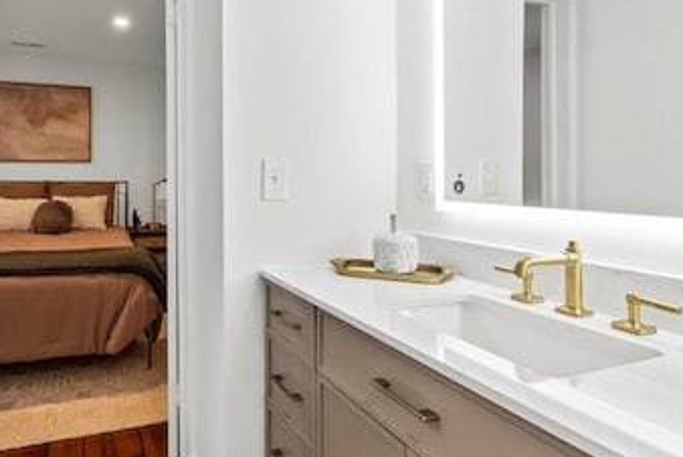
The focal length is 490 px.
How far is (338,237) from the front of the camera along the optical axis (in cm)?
169

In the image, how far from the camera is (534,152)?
1.43 meters

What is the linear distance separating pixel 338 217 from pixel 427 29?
68 centimetres

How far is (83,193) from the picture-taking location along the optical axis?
187 inches

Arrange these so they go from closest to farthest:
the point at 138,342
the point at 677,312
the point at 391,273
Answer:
the point at 677,312
the point at 391,273
the point at 138,342

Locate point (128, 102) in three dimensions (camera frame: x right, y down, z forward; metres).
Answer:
(-2.39, -1.40, 4.99)

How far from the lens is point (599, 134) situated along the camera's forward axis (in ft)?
4.26

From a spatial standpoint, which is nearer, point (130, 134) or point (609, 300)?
point (609, 300)

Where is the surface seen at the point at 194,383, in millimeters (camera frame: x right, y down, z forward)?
(-567, 569, 1845)

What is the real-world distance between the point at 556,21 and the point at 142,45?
3959 mm

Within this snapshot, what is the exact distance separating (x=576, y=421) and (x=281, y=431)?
38.8 inches

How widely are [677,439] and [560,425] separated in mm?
107

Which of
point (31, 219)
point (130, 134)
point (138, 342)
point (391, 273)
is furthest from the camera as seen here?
point (130, 134)

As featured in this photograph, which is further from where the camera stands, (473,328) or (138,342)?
(138,342)

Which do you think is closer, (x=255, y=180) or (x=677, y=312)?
(x=677, y=312)

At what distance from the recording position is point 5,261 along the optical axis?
2.63 metres

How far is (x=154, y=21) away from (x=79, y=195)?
2.13 meters

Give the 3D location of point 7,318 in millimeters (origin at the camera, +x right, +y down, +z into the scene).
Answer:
(-1895, 516, 2526)

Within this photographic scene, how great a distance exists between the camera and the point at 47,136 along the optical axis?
4.49 metres

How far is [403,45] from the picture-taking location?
172cm

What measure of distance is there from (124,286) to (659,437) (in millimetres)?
2757

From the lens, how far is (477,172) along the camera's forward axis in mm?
1581

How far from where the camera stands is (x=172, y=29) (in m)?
1.85
